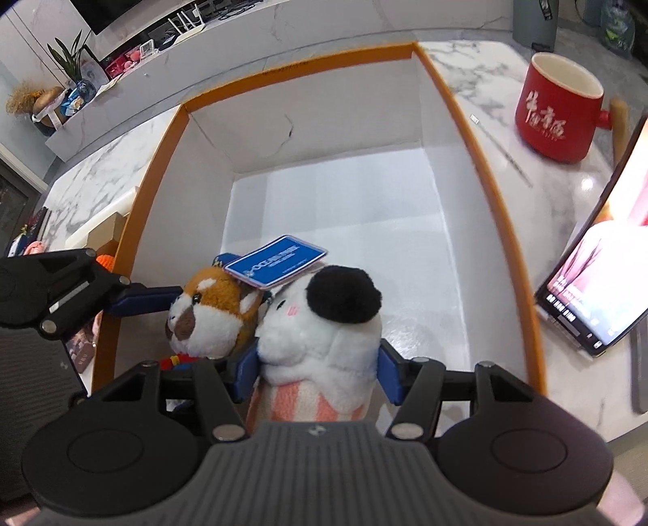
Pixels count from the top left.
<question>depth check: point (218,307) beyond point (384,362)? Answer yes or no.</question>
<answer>yes</answer>
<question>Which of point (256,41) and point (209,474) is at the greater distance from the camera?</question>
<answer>point (256,41)</answer>
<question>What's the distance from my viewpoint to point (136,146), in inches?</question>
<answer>18.7 inches</answer>
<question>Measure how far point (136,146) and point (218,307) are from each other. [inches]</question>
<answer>19.9 inches</answer>
